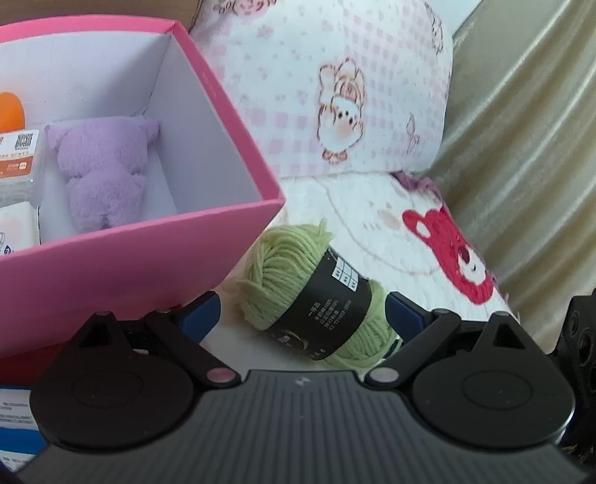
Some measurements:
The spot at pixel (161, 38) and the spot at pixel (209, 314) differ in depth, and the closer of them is the spot at pixel (209, 314).
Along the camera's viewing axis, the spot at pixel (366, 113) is 13.8 inches out.
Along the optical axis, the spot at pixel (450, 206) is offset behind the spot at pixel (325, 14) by 21.6 inches.
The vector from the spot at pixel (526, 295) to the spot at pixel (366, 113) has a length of 27.4 inches.
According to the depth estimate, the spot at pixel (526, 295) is 23.0 inches from the camera.
